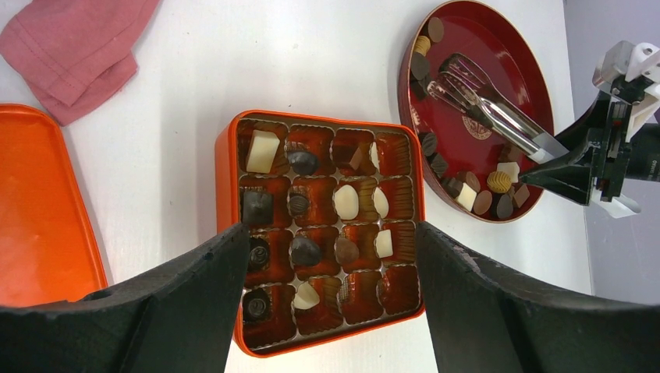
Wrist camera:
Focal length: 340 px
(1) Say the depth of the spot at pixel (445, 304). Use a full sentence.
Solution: The camera is separated from the spot at pixel (445, 304) by 10.7 cm.
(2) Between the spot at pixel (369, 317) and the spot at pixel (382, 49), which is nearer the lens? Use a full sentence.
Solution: Between the spot at pixel (382, 49) and the spot at pixel (369, 317), the one more in the foreground is the spot at pixel (369, 317).
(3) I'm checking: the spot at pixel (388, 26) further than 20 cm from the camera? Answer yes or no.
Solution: Yes.
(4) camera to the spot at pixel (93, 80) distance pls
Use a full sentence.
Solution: The camera is separated from the spot at pixel (93, 80) by 24.7 cm.
